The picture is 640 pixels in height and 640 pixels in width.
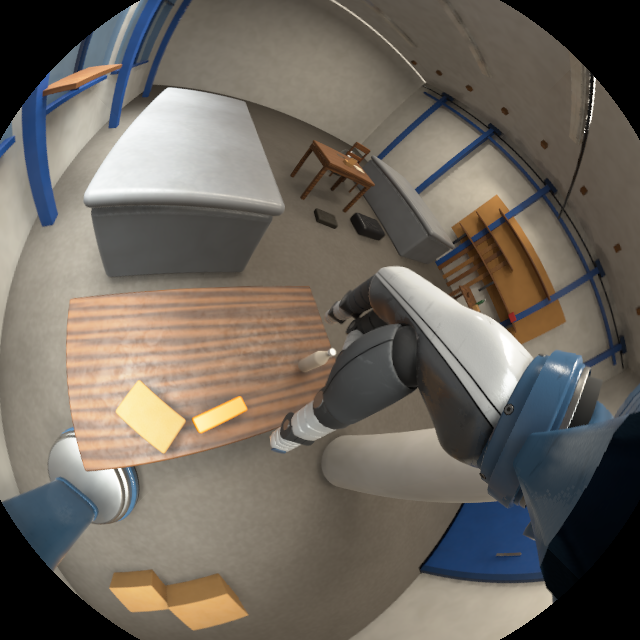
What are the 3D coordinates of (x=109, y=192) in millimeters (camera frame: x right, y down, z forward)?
(-1065, -645, 615)

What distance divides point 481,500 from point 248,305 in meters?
1.47

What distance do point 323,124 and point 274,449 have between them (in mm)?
9695

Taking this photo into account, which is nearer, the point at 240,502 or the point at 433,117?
the point at 240,502

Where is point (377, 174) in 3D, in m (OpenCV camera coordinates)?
(1.316, -3.331, 4.192)

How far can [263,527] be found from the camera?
106.5cm

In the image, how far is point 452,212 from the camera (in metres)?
5.32

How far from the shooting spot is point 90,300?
519 mm

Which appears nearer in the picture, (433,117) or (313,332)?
(313,332)

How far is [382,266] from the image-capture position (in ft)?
11.52

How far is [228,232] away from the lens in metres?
1.34

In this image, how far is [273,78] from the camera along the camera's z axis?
3830 millimetres

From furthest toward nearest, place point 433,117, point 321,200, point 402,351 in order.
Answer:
point 433,117
point 321,200
point 402,351

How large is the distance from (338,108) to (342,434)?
967.4cm

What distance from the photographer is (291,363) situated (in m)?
0.95

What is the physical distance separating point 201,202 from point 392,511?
3159mm

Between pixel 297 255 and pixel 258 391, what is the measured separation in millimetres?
1903

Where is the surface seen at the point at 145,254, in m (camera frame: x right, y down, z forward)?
(-1.196, -0.449, 1.140)

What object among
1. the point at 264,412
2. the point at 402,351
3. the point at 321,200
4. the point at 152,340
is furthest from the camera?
the point at 321,200

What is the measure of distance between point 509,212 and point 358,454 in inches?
254.08

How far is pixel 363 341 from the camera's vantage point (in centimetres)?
11.2

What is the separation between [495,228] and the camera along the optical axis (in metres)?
4.22

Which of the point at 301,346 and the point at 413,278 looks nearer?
the point at 413,278
